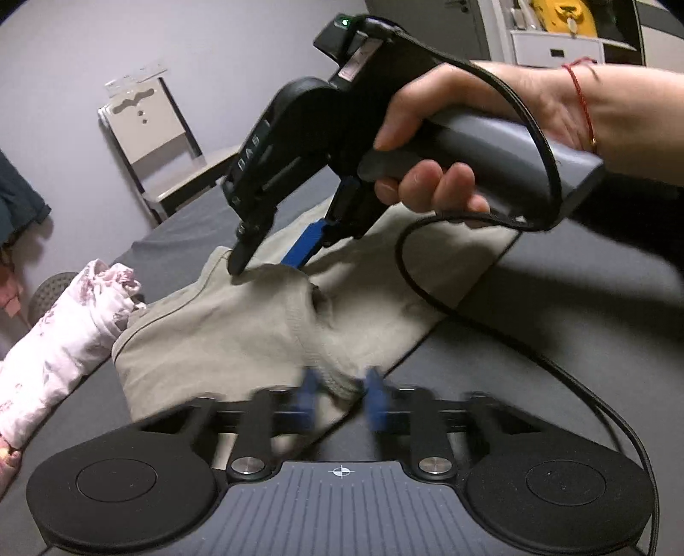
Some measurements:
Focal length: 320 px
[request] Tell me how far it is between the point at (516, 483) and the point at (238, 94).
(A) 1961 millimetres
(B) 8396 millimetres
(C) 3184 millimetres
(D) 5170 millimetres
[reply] (A) 1961 millimetres
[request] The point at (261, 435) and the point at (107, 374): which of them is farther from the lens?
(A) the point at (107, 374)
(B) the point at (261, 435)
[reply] (A) the point at (107, 374)
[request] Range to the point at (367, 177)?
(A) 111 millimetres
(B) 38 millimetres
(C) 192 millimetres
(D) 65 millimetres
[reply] (C) 192 millimetres
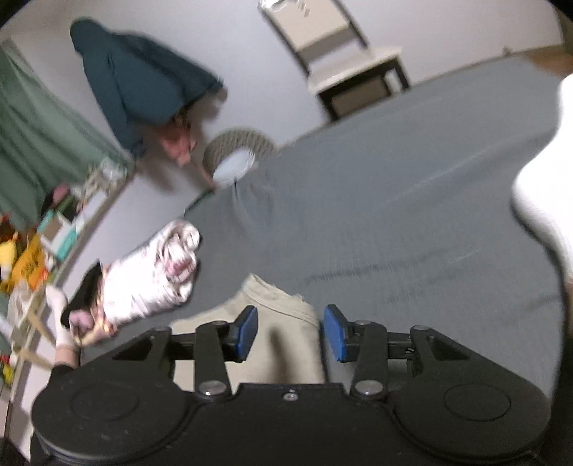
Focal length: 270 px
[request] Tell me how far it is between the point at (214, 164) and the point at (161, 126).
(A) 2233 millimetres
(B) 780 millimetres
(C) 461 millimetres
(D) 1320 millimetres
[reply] (C) 461 millimetres
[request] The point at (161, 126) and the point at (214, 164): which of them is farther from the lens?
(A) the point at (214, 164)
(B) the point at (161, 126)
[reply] (A) the point at (214, 164)
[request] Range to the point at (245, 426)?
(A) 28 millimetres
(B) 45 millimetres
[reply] (B) 45 millimetres
